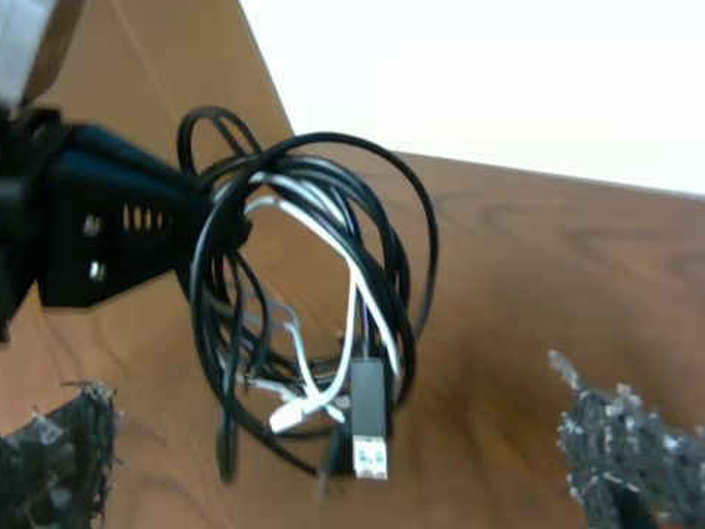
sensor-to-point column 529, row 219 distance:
55 centimetres
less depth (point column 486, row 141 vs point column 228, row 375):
Point column 228, row 375
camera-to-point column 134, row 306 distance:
68 centimetres
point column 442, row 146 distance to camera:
73 centimetres
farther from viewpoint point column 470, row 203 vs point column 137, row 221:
Point column 470, row 203
